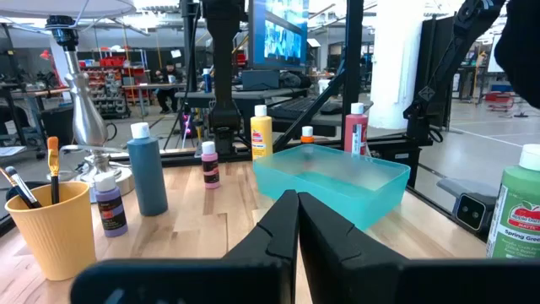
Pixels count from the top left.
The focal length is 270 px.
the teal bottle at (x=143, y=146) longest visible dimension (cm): 16.6
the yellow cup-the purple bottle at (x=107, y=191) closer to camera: yellow cup
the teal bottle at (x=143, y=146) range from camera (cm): 45.7
